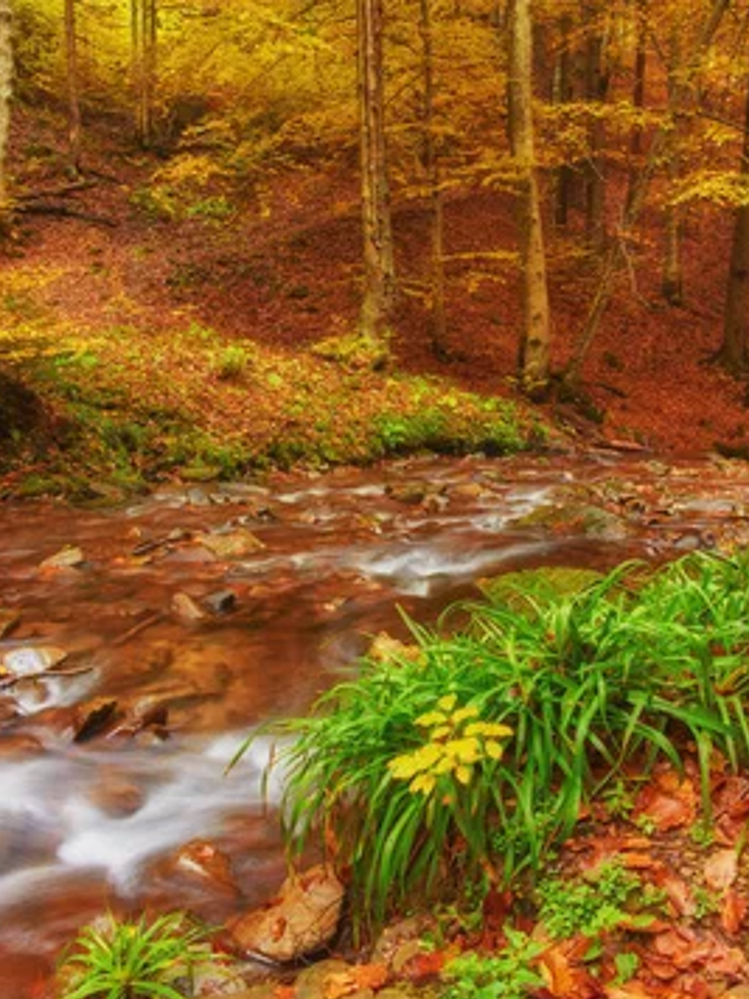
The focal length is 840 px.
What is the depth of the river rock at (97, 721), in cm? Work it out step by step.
Edge pixels: (73, 741), (119, 702)
True span ~ 36.2 cm
Span in the image = sqrt((119 - 73)**2 + (741 - 702)**2) = 60 px
Distance from the camera = focal length * true span / span in the image = 840 * 36.2 / 60 = 506.8 cm
